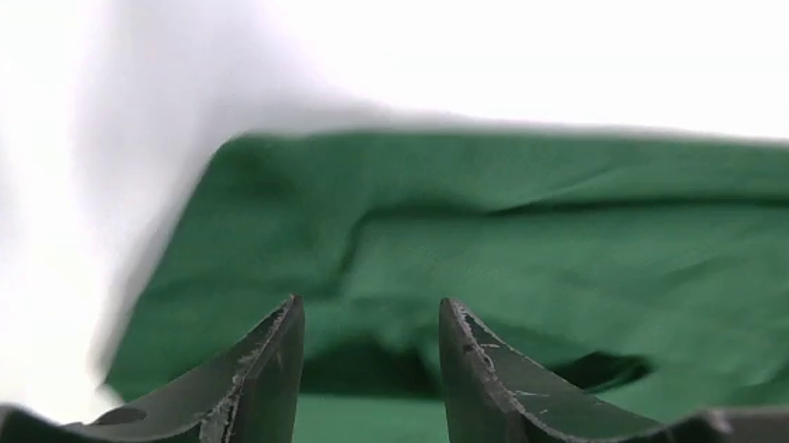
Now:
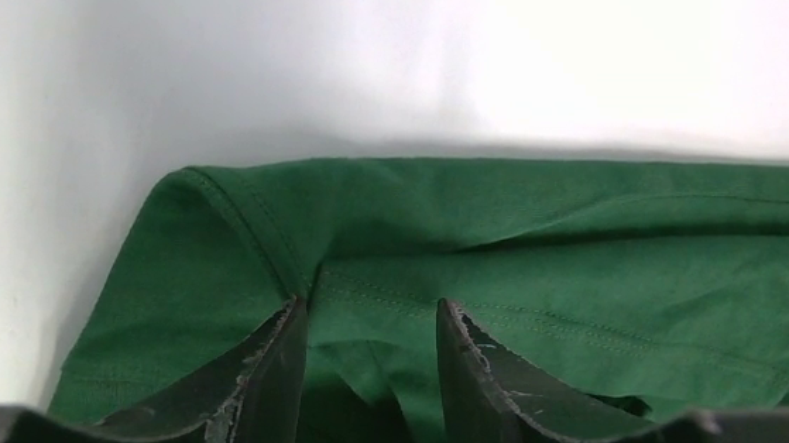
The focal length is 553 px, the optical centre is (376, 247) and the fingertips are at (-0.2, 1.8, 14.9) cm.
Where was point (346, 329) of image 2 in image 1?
[380, 280]
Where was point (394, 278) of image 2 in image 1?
[421, 238]
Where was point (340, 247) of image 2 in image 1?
[376, 208]
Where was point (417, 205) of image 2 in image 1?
[445, 171]
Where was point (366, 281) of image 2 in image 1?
[396, 240]
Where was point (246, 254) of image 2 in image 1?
[292, 214]
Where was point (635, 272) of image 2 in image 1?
[641, 238]
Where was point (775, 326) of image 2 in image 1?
[772, 293]
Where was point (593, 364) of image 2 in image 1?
[601, 323]
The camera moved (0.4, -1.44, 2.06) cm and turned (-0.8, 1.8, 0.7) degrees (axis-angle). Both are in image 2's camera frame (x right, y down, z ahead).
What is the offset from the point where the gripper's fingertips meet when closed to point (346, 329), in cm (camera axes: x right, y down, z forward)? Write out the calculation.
Match in image 1: (380, 280)
Lens distortion: small
Corrected for the turn = (380, 280) rotated by (0.8, -1.8, -0.7) degrees = (363, 272)
Disparity in y = 272 - 329 = -57 px
Pixels from centre = 272 - 247 = 25 px
Depth = (focal length * move down - pixels from centre * move ahead) / disparity = (553 * (-1.44) - 25 * 2.06) / (-57) = (-796.32 - 51.5) / (-57) = -847.82 / (-57) = 14.9 cm
Right of the camera = (x - centre x) * depth / focal length = (346 - 376) * 14.9 / 553 = -0.8 cm
Down from the camera = (y - centre y) * depth / focal length = (329 - 247) * 14.9 / 553 = 2.2 cm
From the fingertips = (right, down, depth) - fingertips = (-0.8, 2.2, 14.9) - (-0.2, 1.8, 14.9) = (-0.6, 0.4, 0.0) cm
Would the fingertips close on that exact spot? yes
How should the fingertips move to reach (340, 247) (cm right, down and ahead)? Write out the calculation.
Match in image 1: (376, 208)
Lens distortion: small
Corrected for the turn = (376, 208) rotated by (0.8, -1.8, -0.7) degrees = (358, 200)
Disparity in y = 200 - 247 = -47 px
Pixels from centre = 200 - 247 = -47 px
Depth = (focal length * move down - pixels from centre * move ahead) / disparity = (553 * (-1.44) - (-47) * 2.06) / (-47) = (-796.32 - (-96.82)) / (-47) = -699.5 / (-47) = 14.9 cm
Right of the camera = (x - centre x) * depth / focal length = (340 - 376) * 14.9 / 553 = -1.0 cm
Down from the camera = (y - centre y) * depth / focal length = (247 - 247) * 14.9 / 553 = 0.0 cm
From the fingertips = (right, down, depth) - fingertips = (-1.0, 0.0, 14.9) - (-0.2, 1.8, 14.9) = (-0.8, -1.8, 0.0) cm
Would the fingertips close on that exact spot? maybe
